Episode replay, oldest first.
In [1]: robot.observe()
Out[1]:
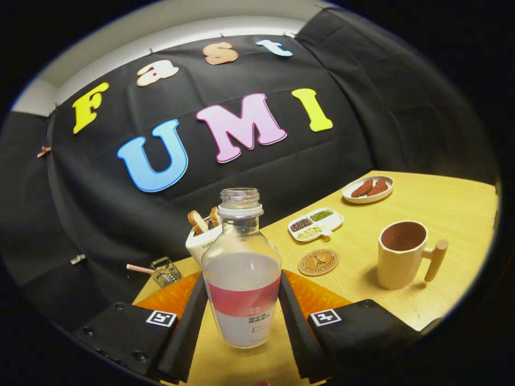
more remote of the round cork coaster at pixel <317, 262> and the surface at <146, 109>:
The surface at <146, 109>.
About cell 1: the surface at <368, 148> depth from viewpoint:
91.1 centimeters.
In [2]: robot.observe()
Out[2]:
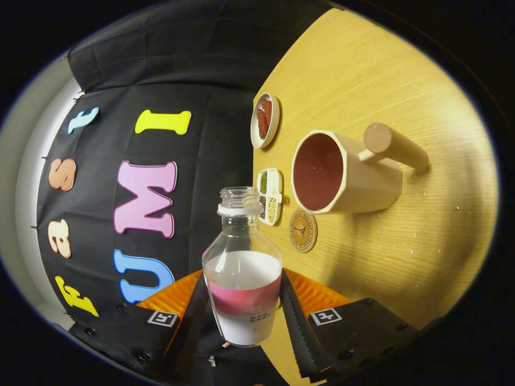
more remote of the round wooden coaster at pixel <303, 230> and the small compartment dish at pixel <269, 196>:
The small compartment dish.
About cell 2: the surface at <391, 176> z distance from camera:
12.9 centimeters.
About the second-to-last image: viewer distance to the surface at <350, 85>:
80.9 centimeters.
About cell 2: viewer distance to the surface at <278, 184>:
43.7 centimeters.
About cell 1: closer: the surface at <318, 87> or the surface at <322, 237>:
The surface at <322, 237>.
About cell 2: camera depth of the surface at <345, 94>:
23.7 centimeters.
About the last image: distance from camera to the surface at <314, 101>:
32.6 centimeters.
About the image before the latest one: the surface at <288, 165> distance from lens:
75.8 centimeters.
